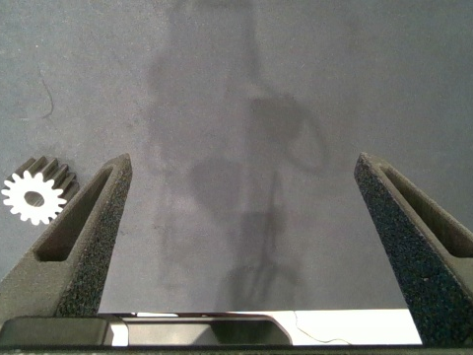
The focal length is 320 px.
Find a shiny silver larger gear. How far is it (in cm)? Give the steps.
Location: (42, 185)
Endpoints: (16, 213), (64, 165)
Size in the image = √((64 - 16)² + (213 - 165)²) = 68 px
True size ≈ 5.4 cm
Depth = focal length × true size / size in the image = 320 × 5.4 / 68 = 25.4 cm
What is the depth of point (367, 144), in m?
0.278
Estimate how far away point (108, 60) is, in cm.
23.8
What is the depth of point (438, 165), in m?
0.289
